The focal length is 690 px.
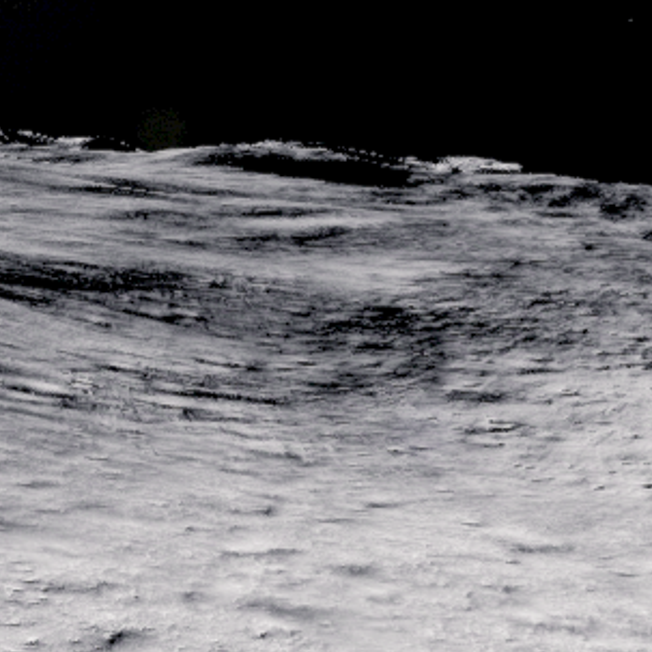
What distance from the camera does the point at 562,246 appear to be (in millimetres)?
77728

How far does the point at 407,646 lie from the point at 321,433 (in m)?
11.8

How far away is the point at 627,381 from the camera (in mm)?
31248

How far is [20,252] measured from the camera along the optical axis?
120 feet

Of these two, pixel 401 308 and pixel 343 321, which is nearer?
pixel 343 321

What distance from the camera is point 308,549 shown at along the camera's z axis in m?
10.7

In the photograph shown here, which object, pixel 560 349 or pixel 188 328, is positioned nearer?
pixel 188 328

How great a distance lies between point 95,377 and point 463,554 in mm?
12344

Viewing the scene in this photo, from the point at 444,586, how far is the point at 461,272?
5011cm

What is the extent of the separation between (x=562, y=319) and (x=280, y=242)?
2919 cm

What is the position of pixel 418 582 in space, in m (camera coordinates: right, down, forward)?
(1.26, 3.54, 10.18)

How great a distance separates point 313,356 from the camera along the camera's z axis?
2962 centimetres

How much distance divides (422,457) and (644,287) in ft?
148

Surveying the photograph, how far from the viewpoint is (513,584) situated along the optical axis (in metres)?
10.8

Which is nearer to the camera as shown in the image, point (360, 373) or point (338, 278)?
point (360, 373)

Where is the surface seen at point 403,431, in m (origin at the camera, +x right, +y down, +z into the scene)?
(2.25, 3.08, 21.27)

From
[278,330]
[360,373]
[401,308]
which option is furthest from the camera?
[401,308]

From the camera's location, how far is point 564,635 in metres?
9.26

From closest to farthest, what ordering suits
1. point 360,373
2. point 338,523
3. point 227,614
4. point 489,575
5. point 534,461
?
point 227,614
point 489,575
point 338,523
point 534,461
point 360,373

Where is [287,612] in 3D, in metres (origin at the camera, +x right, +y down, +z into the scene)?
(-0.48, 3.28, 8.34)

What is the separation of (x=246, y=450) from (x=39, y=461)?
5450 mm

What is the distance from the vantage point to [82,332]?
82.4 ft

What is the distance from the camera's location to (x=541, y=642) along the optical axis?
29.3ft
